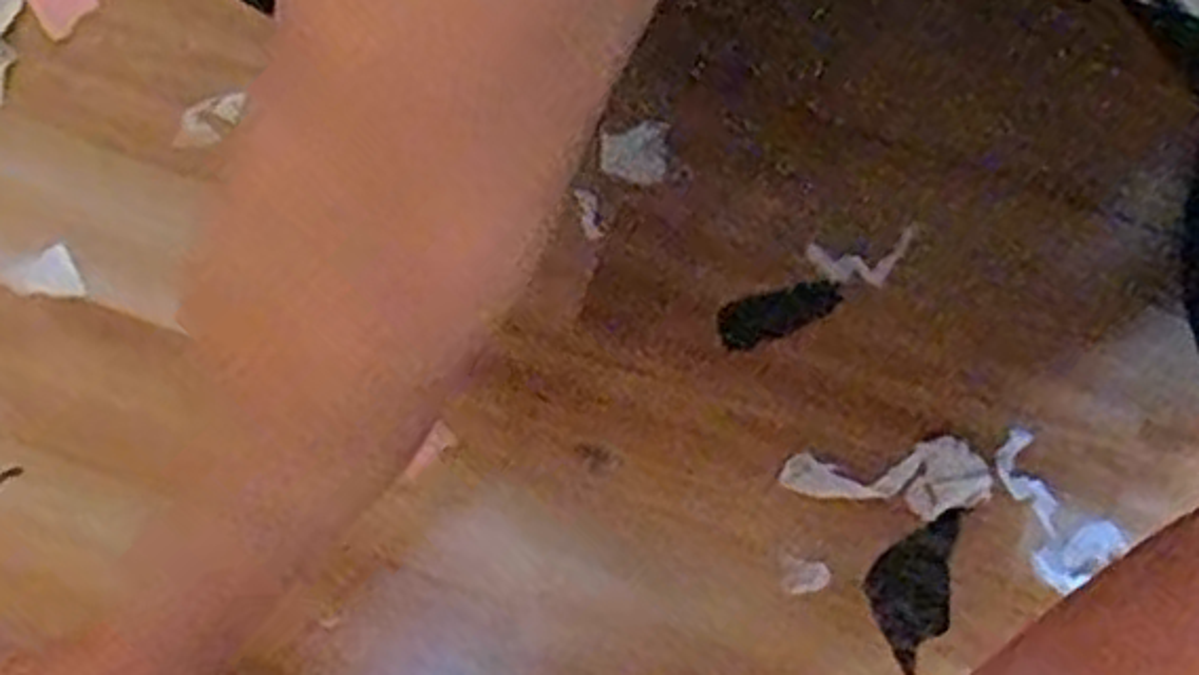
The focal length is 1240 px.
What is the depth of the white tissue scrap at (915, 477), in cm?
61.1
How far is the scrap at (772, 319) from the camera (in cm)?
64.0
